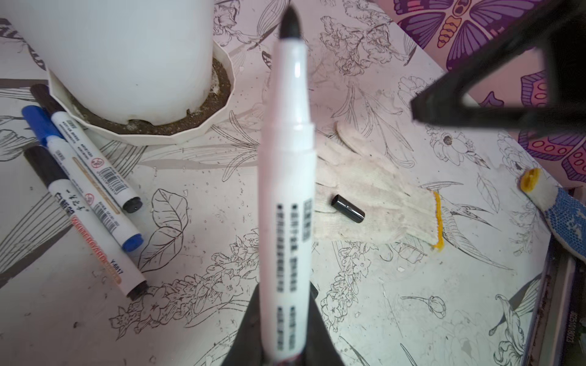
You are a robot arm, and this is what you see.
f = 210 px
So which is further, point [490, 159] or point [188, 25]? Answer in JSON.
Answer:
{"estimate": "point [490, 159]"}
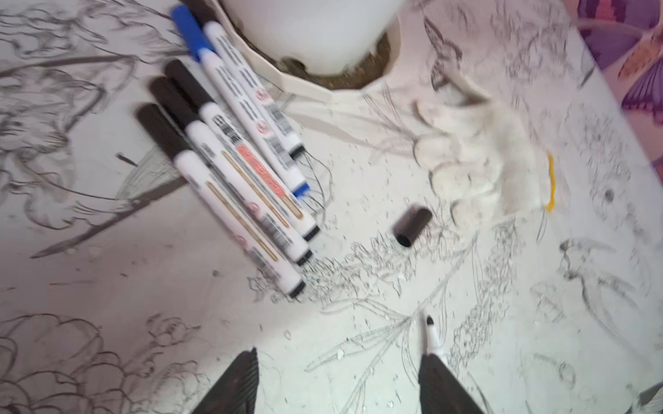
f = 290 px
So which is further, point [406, 160] or point [105, 224]? Answer in JSON.
Answer:
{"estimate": "point [406, 160]"}
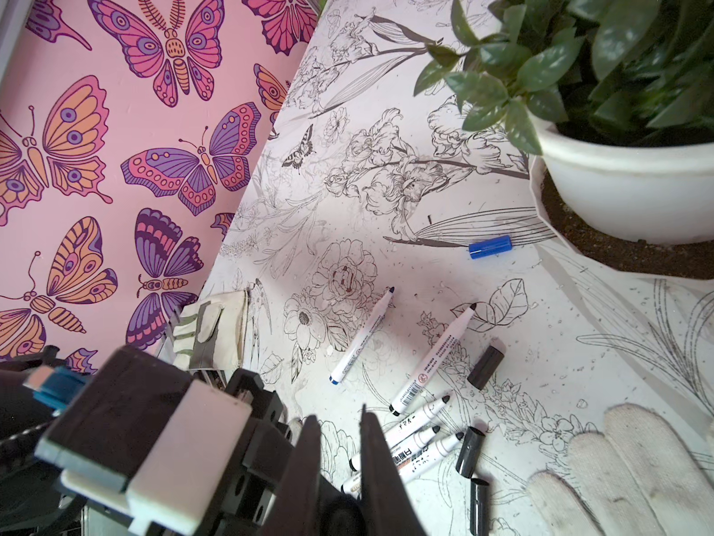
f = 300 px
So which is further, point [226, 39] or point [570, 488]? Answer in JSON.
Answer:
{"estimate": "point [226, 39]"}
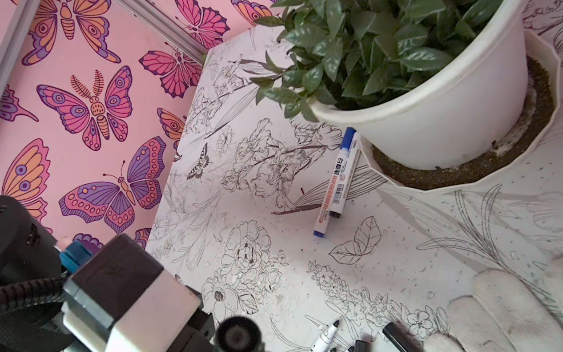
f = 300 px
So which is further, point [284, 161] or point [273, 17]? Answer in JSON.
Answer:
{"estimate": "point [284, 161]"}
